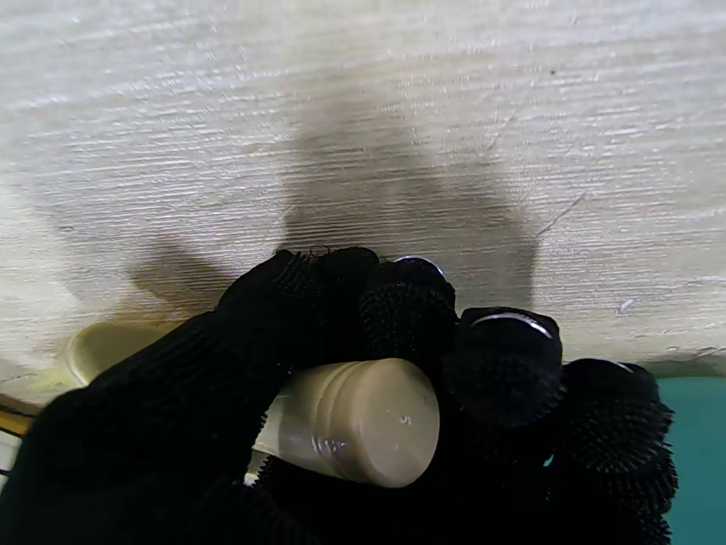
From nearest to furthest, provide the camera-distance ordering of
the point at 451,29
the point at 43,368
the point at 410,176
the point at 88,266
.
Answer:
the point at 451,29, the point at 410,176, the point at 88,266, the point at 43,368

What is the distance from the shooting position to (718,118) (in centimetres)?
7.3

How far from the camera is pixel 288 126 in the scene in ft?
0.265

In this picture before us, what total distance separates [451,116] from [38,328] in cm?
14.8

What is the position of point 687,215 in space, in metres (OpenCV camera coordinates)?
(0.074, -0.013, 0.090)

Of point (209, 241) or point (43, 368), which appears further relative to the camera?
point (43, 368)

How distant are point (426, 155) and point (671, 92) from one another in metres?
0.044

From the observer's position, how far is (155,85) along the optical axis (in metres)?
0.076

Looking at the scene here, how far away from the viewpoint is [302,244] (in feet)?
0.343

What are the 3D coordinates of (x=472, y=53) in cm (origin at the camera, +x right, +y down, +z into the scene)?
(1.8, -3.6, 6.8)

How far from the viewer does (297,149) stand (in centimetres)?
8.4

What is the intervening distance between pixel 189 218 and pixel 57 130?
29 mm

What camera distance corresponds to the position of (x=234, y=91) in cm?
7.6

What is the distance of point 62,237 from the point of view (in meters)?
0.108

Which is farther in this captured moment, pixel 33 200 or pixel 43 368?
pixel 43 368

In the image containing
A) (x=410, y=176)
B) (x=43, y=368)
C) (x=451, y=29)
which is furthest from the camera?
(x=43, y=368)

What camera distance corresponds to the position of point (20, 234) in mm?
108

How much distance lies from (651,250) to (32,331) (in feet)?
0.621

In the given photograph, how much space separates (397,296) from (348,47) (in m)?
0.045

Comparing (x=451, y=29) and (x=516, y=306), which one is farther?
(x=516, y=306)

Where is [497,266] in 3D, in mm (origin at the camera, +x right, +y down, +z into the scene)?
(35, -2, 107)

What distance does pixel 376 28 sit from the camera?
0.067 meters

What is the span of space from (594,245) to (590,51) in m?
0.048
